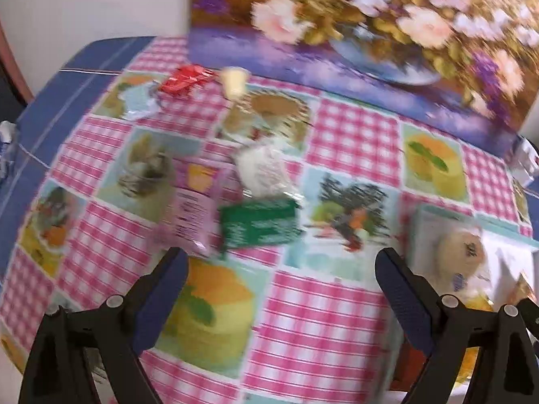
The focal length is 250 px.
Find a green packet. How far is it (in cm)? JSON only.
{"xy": [253, 222], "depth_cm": 22.2}
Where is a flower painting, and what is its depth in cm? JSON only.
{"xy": [430, 8], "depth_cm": 22.0}
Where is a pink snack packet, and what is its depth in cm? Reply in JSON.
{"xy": [185, 226], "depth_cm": 20.8}
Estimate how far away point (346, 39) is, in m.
0.291
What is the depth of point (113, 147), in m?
0.288
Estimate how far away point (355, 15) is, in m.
0.264
